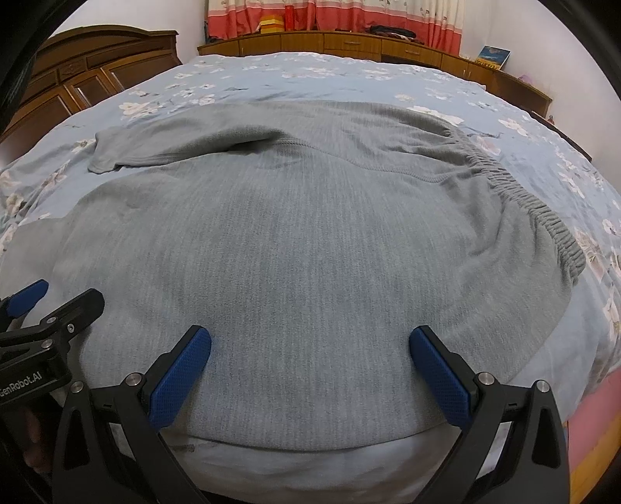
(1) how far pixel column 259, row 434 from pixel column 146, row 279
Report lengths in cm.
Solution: My estimate is 9.6 centimeters.
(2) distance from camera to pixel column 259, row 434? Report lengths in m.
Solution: Depth: 0.073 meters.
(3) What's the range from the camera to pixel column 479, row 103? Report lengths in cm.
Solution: I'd estimate 45.4 centimeters.
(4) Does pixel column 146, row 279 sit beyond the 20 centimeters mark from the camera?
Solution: No.
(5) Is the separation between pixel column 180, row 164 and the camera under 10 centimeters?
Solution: No.
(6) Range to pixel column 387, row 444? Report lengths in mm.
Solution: About 71 millimeters from the camera.
